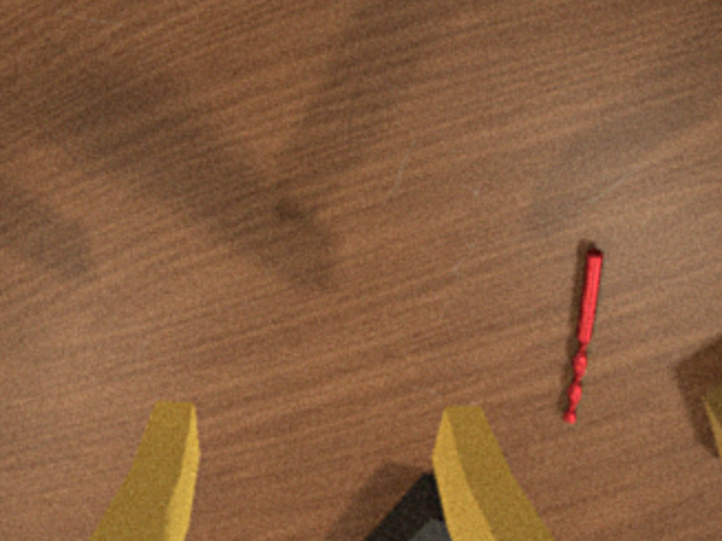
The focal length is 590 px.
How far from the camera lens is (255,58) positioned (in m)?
0.142

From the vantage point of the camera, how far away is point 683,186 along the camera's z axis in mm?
170

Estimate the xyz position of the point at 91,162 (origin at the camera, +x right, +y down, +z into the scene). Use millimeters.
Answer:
(-75, -31, 152)

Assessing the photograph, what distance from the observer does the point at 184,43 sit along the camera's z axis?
0.451 feet

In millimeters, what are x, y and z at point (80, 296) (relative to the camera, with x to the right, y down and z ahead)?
(-91, 8, 175)

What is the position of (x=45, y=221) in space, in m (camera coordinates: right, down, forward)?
(-0.095, -0.016, 0.160)

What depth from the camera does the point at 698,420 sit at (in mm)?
232

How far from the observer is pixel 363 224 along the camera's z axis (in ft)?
0.557

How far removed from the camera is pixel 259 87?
14.6 cm

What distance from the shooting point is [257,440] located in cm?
21.6

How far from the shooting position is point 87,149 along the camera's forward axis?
0.150 meters

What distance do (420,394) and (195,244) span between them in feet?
0.315

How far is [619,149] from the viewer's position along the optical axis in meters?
0.162
